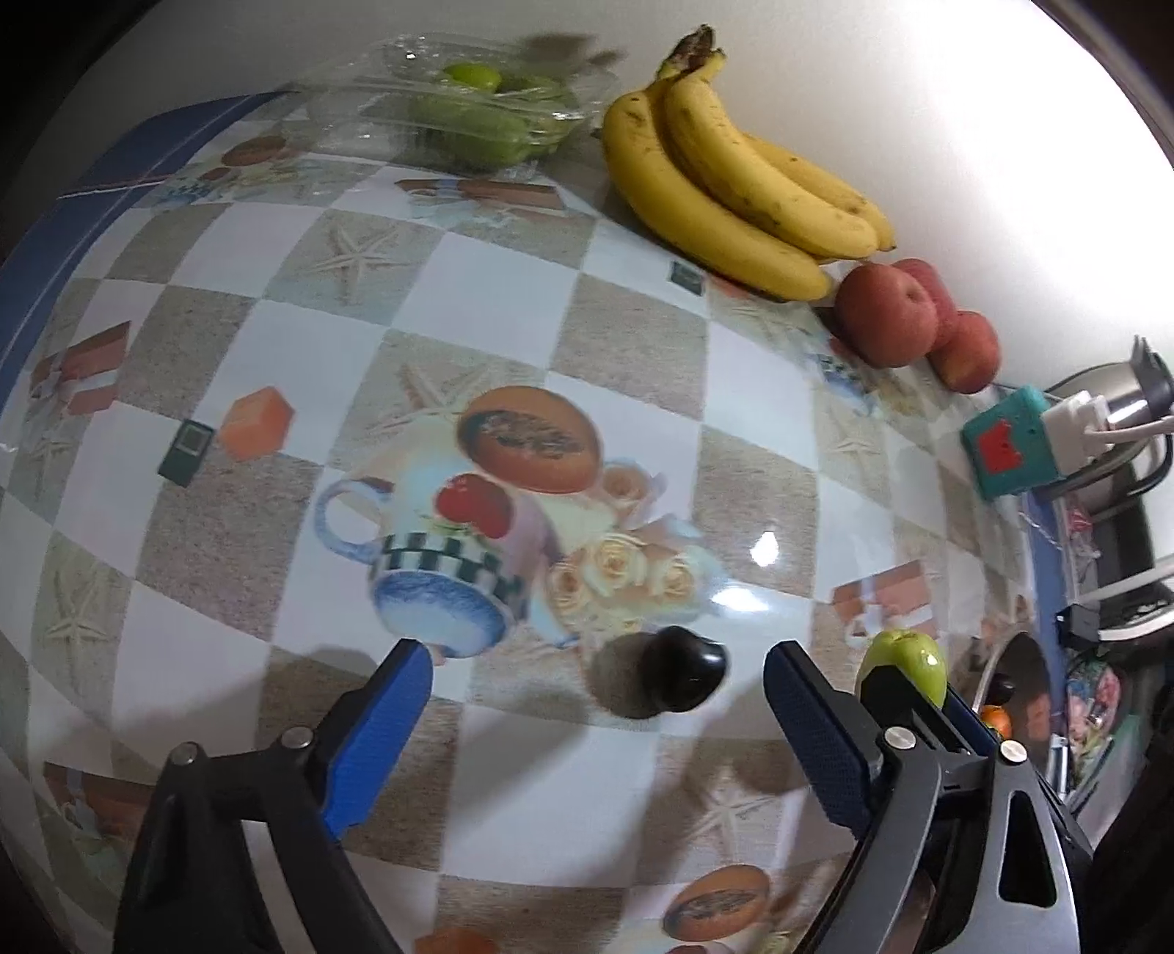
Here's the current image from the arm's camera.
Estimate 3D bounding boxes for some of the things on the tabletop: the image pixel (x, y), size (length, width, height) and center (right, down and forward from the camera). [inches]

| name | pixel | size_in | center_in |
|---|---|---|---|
| dark round fruit | [679, 668] | [1.0, 1.0, 0.8] | [1.1, 2.5, 5.3] |

